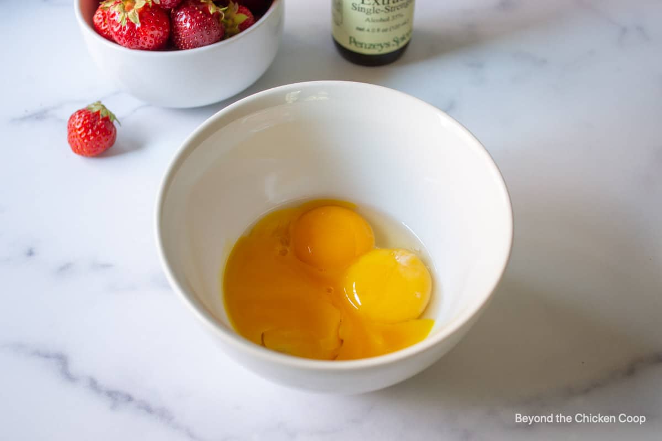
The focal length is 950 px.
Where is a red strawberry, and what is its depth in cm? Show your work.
Position in the image: (91, 130)
Opposite edges: (76, 153), (106, 108)
Apparent size = sqrt((106 - 76)^2 + (153 - 108)^2) = 54 px
True size: about 2.9 cm
Distance from the camera = focal length * true size / apparent size = 950 * 2.9 / 54 = 51.0 cm
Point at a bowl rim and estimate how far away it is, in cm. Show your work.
Position in the image: (289, 358)
Opposite edges: (156, 215), (503, 271)
Apparent size = sqrt((503 - 156)^2 + (271 - 215)^2) = 351 px
True size: about 13.7 cm
Distance from the camera = focal length * true size / apparent size = 950 * 13.7 / 351 = 37.1 cm
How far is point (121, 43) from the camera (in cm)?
49.2
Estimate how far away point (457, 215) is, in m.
0.441
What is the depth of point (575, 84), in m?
0.552
